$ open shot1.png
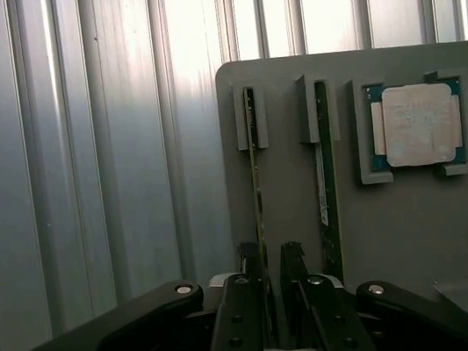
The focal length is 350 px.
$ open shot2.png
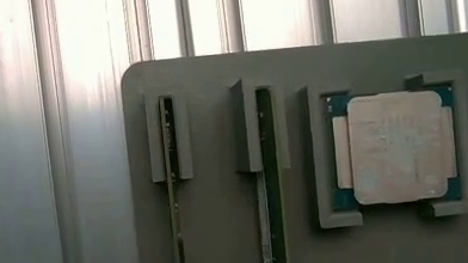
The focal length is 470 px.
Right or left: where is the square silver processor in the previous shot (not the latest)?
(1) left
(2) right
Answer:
2
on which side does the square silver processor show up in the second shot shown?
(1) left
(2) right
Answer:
2
